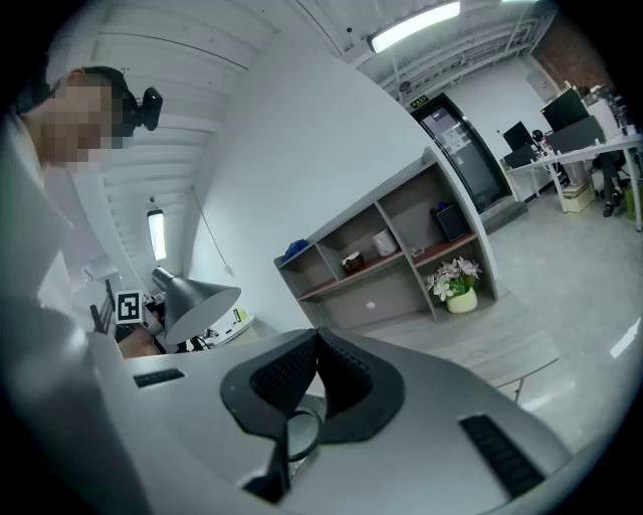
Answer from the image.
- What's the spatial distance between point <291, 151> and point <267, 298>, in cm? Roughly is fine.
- 116 cm.
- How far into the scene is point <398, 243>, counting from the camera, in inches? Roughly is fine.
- 22 in.
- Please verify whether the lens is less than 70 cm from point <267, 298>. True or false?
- False.
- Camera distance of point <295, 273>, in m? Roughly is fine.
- 0.92 m.
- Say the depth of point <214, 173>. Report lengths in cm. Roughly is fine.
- 123 cm.
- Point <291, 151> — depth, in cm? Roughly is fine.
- 76 cm.
